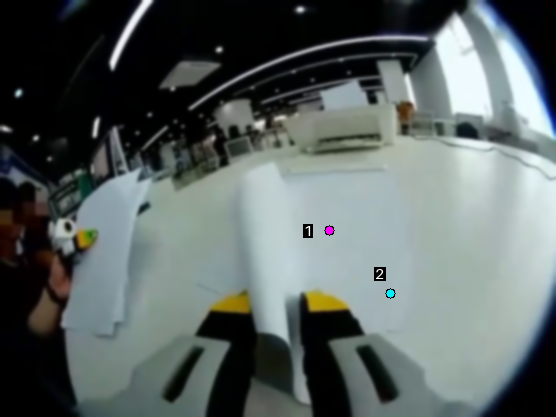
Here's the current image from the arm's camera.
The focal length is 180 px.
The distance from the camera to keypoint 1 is 195 mm.
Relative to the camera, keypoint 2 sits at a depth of 103 mm.
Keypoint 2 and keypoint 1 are 102 mm apart.
